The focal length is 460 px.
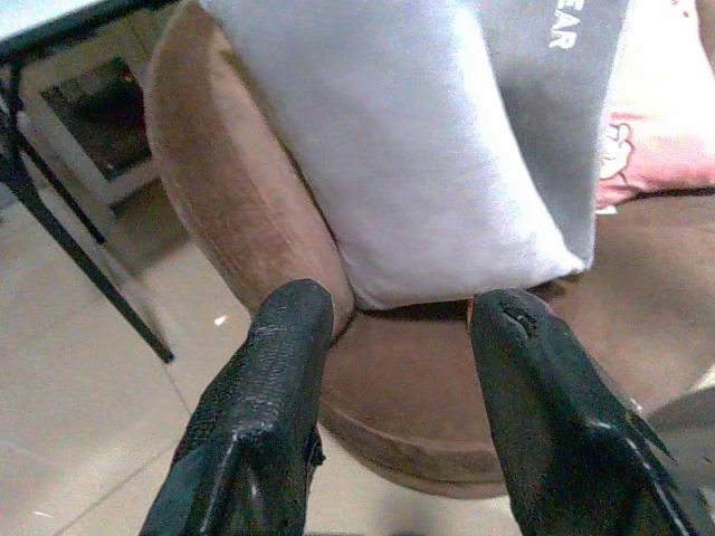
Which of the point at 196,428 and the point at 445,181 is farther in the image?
the point at 445,181

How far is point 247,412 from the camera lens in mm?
60

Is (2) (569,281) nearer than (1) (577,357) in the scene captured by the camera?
No

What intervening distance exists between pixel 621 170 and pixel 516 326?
0.540m

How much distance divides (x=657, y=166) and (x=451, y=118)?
326mm

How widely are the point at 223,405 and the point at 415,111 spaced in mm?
313

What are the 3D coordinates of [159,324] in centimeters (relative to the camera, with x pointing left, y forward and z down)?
(75.5, 169.6, 21.5)

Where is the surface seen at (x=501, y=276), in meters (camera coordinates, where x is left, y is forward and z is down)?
(-0.124, 0.404, 0.008)

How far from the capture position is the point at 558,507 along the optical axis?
2.64 inches

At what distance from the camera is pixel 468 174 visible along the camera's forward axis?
1.186ft

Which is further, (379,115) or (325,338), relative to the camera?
(379,115)

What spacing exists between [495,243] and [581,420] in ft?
1.125

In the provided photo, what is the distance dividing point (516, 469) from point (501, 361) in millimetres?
18

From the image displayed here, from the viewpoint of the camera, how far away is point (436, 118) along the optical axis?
34.1cm

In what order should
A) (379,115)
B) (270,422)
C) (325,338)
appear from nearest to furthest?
1. (270,422)
2. (325,338)
3. (379,115)

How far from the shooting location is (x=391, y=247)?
1.359 feet

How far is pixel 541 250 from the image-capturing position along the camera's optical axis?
0.401 m

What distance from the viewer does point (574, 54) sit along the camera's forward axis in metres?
0.350

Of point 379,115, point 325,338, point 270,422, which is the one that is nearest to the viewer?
point 270,422

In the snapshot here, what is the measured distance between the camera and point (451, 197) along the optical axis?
0.371 metres

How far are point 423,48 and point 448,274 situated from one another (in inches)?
7.38

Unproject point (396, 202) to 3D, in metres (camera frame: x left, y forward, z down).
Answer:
(-0.029, 0.385, -0.054)

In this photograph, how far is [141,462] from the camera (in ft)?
4.480
